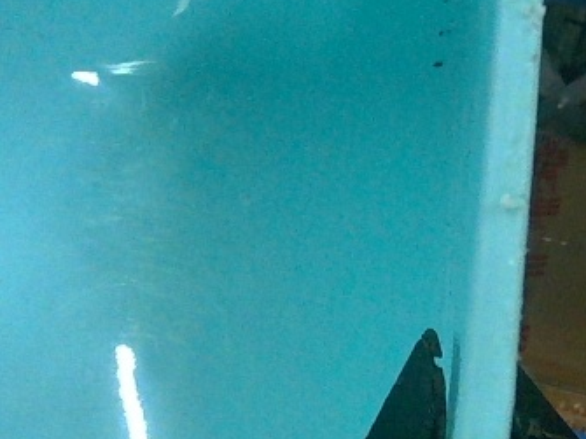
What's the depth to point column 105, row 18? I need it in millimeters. 181 mm.
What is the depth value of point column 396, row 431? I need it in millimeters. 79 mm.
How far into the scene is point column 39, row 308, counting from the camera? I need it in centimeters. 17.2 cm.
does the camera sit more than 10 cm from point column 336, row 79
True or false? True.
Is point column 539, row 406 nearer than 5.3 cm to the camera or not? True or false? False.
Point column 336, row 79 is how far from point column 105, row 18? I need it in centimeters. 6.1 cm.
